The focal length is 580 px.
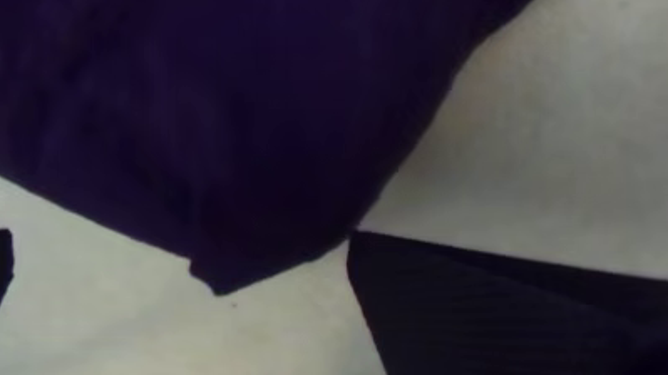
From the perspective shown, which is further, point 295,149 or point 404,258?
point 295,149

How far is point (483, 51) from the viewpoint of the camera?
136 mm

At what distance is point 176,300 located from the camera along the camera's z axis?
185 mm

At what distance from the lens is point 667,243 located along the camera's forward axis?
0.150 metres

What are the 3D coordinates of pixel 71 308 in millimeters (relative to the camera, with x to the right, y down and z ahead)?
(-96, 49, 198)

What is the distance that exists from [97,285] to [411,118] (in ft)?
0.408

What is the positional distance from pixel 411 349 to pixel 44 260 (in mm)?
150

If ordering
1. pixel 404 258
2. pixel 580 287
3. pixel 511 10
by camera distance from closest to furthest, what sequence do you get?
pixel 580 287 < pixel 404 258 < pixel 511 10

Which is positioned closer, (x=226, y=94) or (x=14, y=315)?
(x=226, y=94)

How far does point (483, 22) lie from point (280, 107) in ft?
0.178

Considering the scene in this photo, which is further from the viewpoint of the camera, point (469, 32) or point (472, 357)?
point (469, 32)

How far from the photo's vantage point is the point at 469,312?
7.8 centimetres

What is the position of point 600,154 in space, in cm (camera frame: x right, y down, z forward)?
(7.2, -0.6, 14.3)

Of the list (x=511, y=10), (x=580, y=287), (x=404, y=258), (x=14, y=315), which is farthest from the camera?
(x=14, y=315)

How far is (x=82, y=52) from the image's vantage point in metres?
0.138

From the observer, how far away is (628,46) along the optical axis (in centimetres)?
13.0

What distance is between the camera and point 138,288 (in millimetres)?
187

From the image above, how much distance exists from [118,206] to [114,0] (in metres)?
0.058

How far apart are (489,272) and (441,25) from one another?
7.2cm

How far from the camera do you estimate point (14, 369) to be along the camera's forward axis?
0.225 m

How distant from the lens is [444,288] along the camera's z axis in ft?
0.278

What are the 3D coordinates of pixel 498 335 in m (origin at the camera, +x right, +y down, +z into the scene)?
(0.022, 0.020, 0.072)

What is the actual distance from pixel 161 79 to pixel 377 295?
79mm
